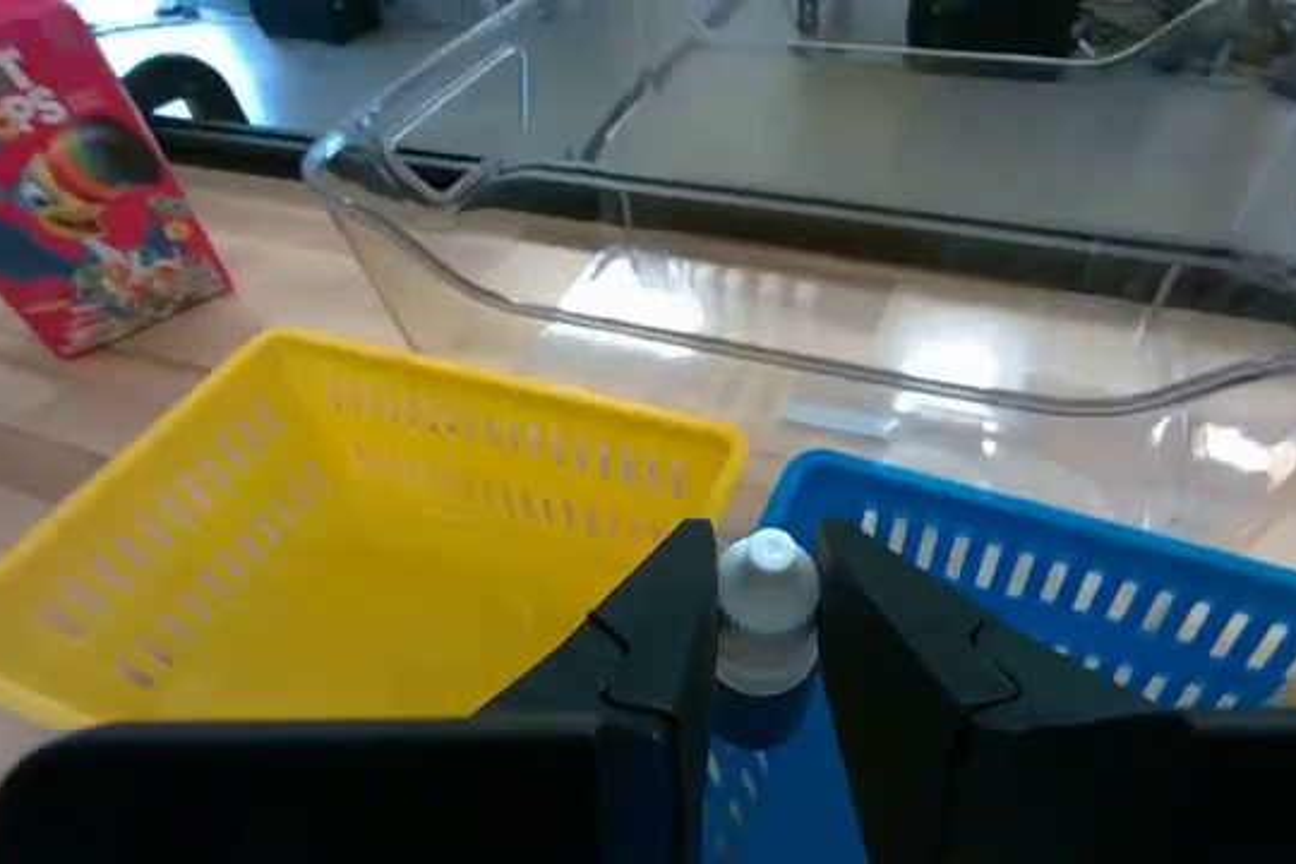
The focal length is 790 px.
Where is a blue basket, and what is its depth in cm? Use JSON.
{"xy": [1186, 620], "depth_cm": 16.6}
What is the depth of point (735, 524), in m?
0.240
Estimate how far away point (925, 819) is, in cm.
6.8
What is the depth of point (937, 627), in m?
0.074
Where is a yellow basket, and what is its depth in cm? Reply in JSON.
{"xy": [356, 536], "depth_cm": 24.4}
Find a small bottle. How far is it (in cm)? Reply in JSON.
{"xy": [766, 572], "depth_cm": 9.7}
